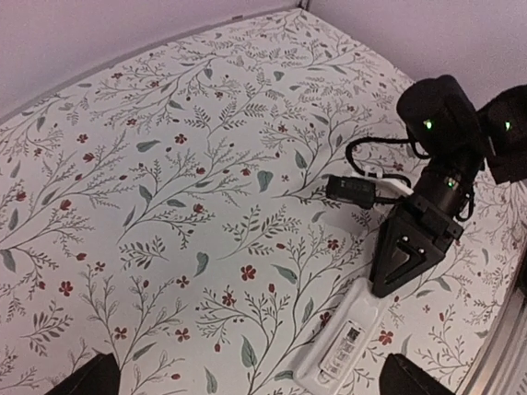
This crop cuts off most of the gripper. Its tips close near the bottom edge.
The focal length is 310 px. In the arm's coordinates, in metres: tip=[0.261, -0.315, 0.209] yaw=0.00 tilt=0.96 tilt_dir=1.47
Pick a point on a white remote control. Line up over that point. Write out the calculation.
White remote control: at (348, 341)
Where the gripper would land: (219, 379)
Offset right in the image ≈ 0.127 m
Offset up in the image ≈ 0.035 m
Image right, in the arm's axes = (cos(yaw), sin(yaw)) = (cos(0.00), sin(0.00)) = (1.000, 0.000)
Image up, in the arm's axes = (-sin(yaw), cos(yaw)) = (0.000, 1.000)
Move = offset right · image right + offset up · image up = 0.127 · (1.000, 0.000) + 0.035 · (0.000, 1.000) = (0.127, 0.035) m
New position = tip + move = (0.261, -0.315) + (0.127, 0.035) = (0.388, -0.280) m
Distance to move = √(0.127² + 0.035²) = 0.132 m
Lined up already (within 0.02 m)? 0.132 ≥ 0.02, so no
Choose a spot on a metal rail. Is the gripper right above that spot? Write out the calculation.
Metal rail: at (509, 341)
Where the gripper would land: (219, 379)
Offset right in the image ≈ 0.394 m
Offset up in the image ≈ 0.003 m
Image right, in the arm's axes = (cos(yaw), sin(yaw)) = (cos(0.00), sin(0.00)) = (1.000, 0.000)
Image up, in the arm's axes = (-sin(yaw), cos(yaw)) = (0.000, 1.000)
Move = offset right · image right + offset up · image up = 0.394 · (1.000, 0.000) + 0.003 · (0.000, 1.000) = (0.394, 0.003) m
New position = tip + move = (0.261, -0.315) + (0.394, 0.003) = (0.655, -0.312) m
Distance to move = √(0.394² + 0.003²) = 0.394 m
Lined up (within 0.02 m)? 0.394 ≥ 0.02, so no
